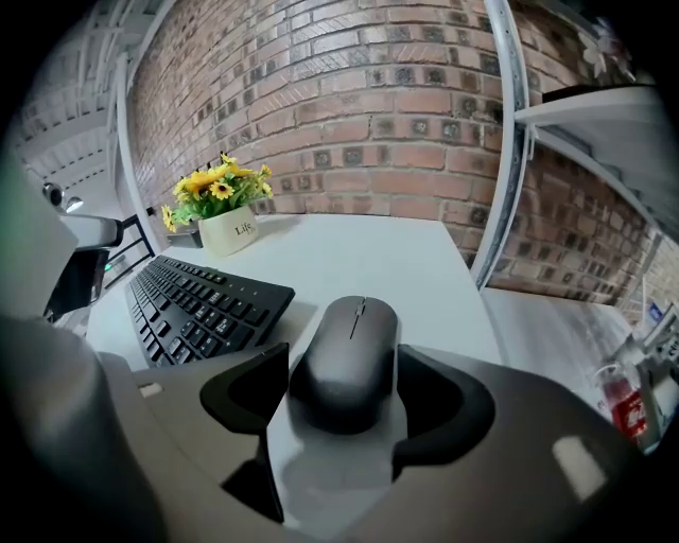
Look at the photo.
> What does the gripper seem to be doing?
It seems to be picking up or placing a computer mouse on the white desk.
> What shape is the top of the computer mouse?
It is a smooth, rounded oval.
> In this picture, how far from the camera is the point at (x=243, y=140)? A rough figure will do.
~38 cm
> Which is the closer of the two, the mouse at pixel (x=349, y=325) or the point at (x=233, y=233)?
the mouse at pixel (x=349, y=325)
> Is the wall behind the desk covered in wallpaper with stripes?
No, it has a brick pattern.
